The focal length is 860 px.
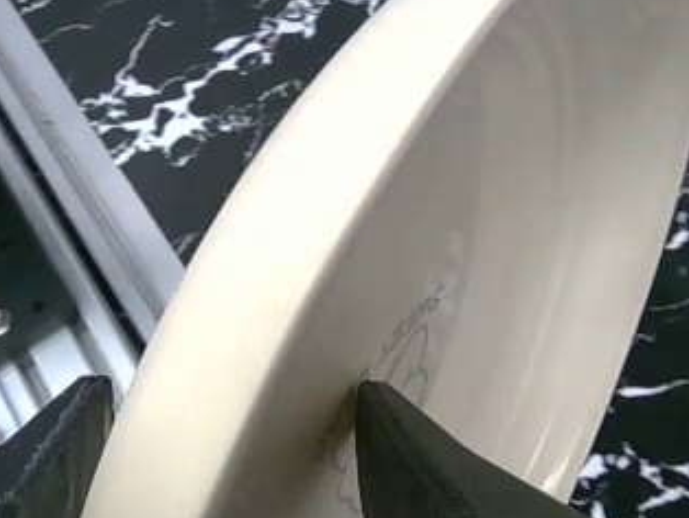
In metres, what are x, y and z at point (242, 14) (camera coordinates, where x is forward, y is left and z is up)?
(0.458, 0.055, 0.130)

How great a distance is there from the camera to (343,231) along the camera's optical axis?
0.09 meters

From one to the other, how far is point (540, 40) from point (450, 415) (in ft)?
0.27

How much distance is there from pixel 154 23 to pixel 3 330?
7.36 inches

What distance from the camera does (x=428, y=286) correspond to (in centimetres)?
16.2

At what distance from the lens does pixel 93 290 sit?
398mm

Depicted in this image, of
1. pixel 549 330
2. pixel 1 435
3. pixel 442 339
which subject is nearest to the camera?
pixel 442 339

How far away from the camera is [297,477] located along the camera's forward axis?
13.9 cm

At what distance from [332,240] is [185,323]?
1.8 centimetres

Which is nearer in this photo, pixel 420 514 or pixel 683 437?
pixel 420 514

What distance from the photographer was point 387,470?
122 millimetres

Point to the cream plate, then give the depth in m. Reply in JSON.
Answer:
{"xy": [475, 150], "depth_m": 0.153}

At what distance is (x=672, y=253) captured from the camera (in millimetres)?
379

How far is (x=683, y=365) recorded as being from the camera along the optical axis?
35.9cm

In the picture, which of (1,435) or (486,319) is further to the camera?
(1,435)

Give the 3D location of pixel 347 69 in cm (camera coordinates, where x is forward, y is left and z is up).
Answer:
(10.1, 0.0, 2.2)

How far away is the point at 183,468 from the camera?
0.269ft

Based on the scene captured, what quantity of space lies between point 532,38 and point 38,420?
0.324 feet
